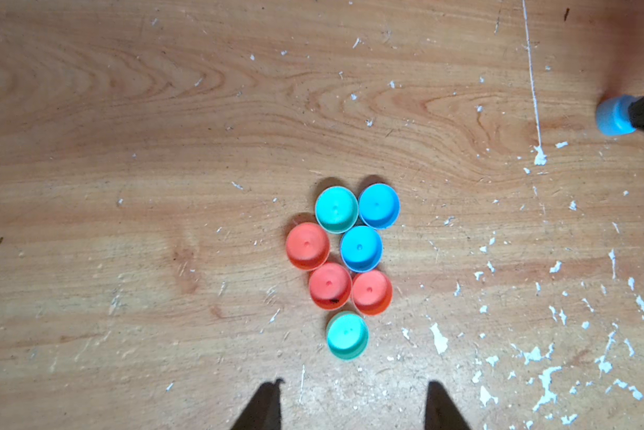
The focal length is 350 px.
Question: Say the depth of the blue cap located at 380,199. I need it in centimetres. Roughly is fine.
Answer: 22 centimetres

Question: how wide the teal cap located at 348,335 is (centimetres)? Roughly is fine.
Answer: 3 centimetres

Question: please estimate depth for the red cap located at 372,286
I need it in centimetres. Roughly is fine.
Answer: 22 centimetres

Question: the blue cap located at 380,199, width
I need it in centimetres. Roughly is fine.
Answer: 3 centimetres

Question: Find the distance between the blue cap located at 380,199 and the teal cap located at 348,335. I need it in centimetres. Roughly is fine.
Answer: 8 centimetres

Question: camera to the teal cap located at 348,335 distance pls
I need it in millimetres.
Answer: 219 millimetres

